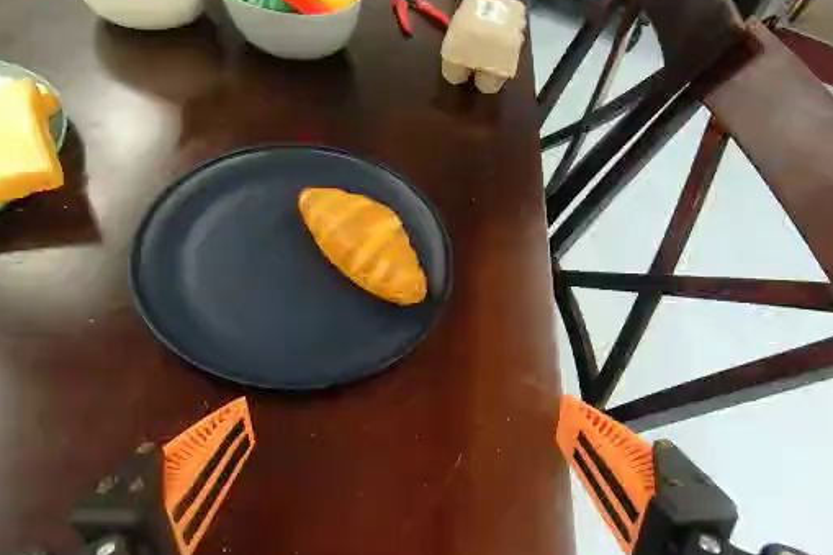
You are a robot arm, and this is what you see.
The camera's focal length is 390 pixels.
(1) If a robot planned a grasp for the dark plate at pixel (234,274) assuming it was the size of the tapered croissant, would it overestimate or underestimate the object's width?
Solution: Underestimate.
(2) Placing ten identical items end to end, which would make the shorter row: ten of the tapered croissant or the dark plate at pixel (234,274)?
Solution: The tapered croissant.
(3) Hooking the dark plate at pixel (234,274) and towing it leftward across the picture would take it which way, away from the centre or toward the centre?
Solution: Away from the centre.
